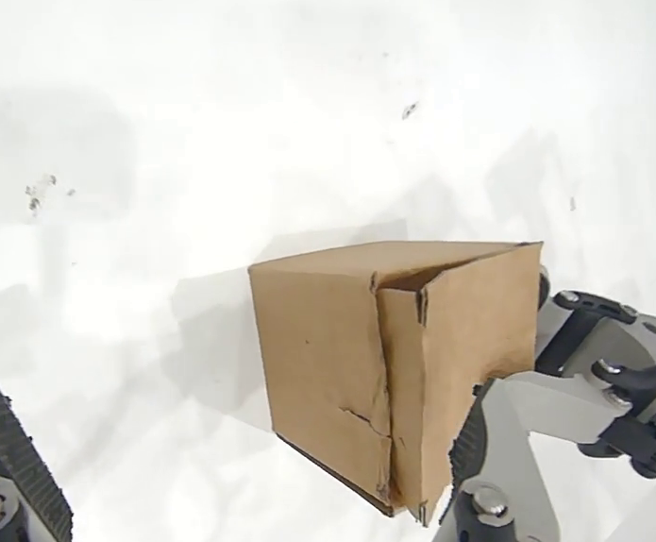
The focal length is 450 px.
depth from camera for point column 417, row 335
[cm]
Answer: 13.5cm
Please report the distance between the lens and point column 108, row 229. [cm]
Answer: 16.4cm
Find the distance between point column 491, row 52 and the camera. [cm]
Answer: 28.0cm
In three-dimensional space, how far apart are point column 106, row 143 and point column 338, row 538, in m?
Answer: 0.229m
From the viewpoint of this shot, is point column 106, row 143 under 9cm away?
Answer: no
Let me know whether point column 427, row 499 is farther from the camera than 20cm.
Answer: no
